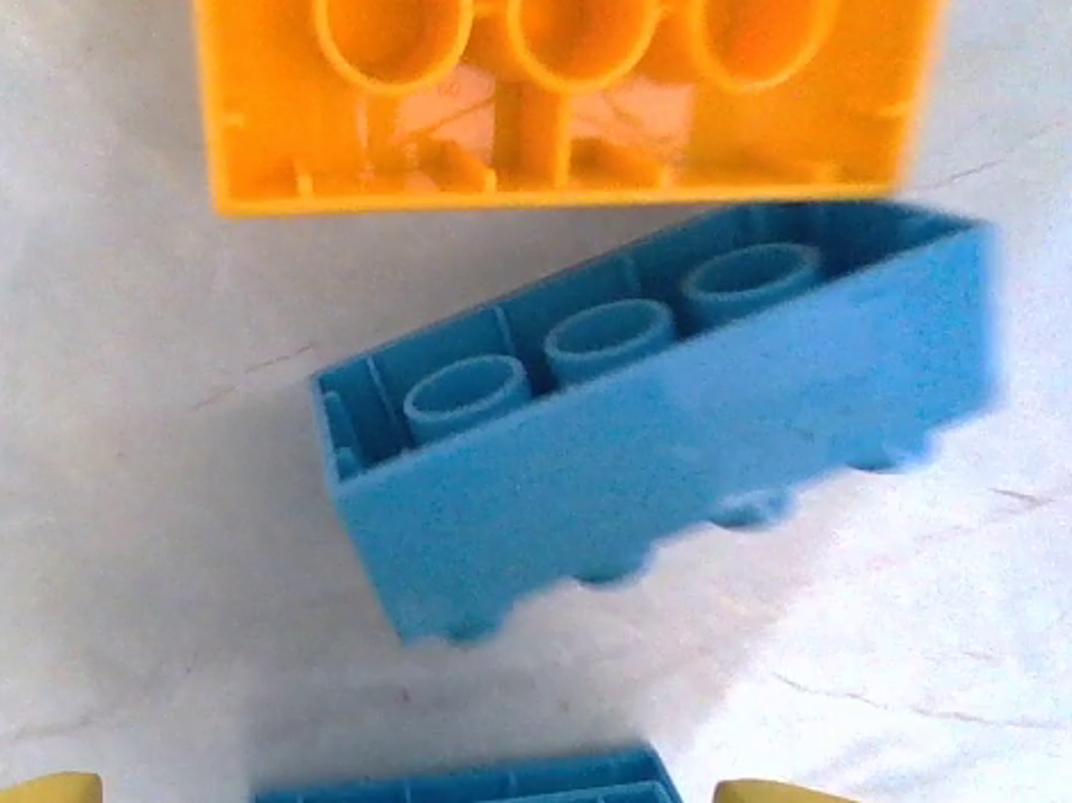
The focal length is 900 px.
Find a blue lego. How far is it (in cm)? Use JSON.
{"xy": [658, 391], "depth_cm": 8.0}
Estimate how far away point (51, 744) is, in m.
0.12
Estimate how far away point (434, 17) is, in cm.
7.8
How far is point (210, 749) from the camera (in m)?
0.13
